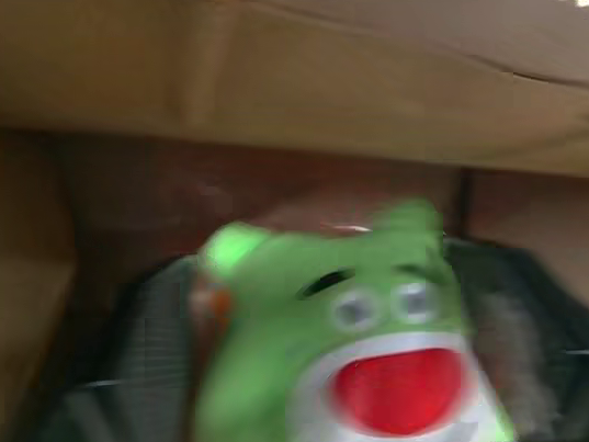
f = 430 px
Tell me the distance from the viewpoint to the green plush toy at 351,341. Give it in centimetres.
9.2 cm.
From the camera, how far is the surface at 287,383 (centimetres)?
9.1 cm.
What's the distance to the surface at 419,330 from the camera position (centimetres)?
9.1 cm.
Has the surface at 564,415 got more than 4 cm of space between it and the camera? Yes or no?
Yes.
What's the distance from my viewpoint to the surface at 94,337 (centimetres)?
6.8 cm.
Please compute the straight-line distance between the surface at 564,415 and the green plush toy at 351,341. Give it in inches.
1.5 in.
